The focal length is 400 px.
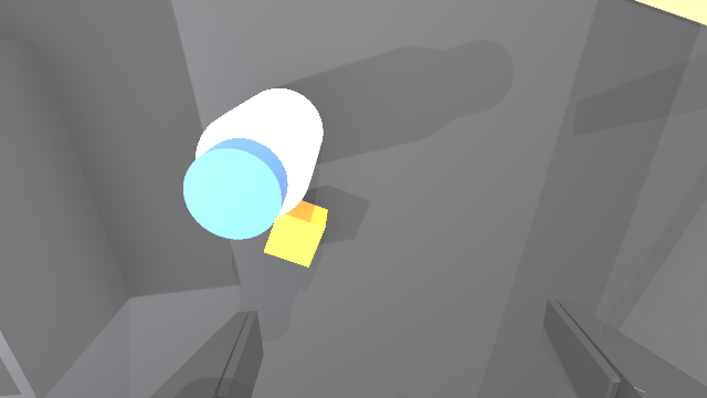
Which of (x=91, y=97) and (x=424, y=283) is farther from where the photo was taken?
(x=424, y=283)

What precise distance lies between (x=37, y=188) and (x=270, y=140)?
0.424 feet

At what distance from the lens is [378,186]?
0.711ft

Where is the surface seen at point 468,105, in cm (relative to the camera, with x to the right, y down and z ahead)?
(5.8, -4.7, 20.0)

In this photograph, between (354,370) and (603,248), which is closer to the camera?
(603,248)

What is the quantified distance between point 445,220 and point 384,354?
0.334 ft

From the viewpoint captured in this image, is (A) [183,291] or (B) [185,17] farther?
(A) [183,291]

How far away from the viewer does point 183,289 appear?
0.793 ft

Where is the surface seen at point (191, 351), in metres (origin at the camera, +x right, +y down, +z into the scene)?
(-0.106, 0.099, 0.260)

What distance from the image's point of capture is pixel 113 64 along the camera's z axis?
193 mm

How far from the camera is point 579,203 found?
0.221 meters

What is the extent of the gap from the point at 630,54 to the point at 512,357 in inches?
7.47

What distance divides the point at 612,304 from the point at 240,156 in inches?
9.65

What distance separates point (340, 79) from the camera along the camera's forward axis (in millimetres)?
195

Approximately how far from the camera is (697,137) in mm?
206

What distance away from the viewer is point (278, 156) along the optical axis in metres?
0.132

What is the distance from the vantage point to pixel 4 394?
0.569ft
